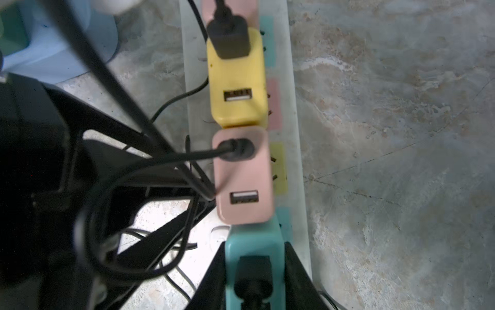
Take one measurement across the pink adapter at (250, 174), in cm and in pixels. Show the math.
Physical size ≈ 2.5 cm
Edge pixels: (214, 177), (271, 173)
Size in pixels = sqrt((271 - 214)^2 + (177 - 173)^2) = 57 px
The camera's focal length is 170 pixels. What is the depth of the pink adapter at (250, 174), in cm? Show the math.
Distance = focal length * physical size / size in pixels = 170 * 2.5 / 57 = 7.5 cm
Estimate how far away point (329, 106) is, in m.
0.16
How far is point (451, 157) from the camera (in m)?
0.16
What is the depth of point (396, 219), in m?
0.15
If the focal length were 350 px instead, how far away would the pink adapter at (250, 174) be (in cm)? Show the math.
Distance = focal length * physical size / size in pixels = 350 * 2.5 / 57 = 15.4 cm
